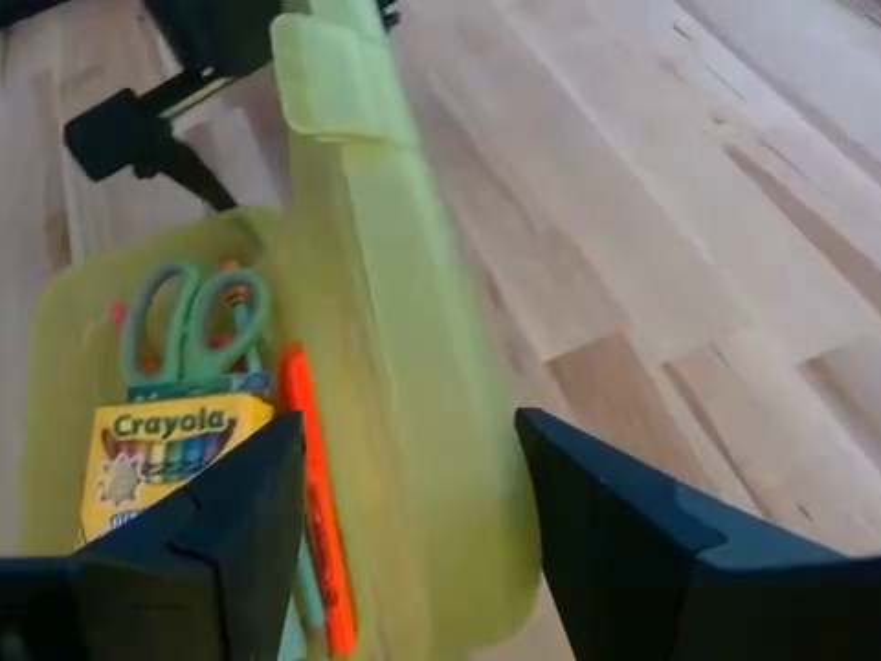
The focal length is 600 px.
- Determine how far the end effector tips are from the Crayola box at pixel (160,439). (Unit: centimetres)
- 15.8 cm
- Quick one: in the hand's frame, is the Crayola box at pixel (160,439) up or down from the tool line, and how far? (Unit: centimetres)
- 6.7 cm down
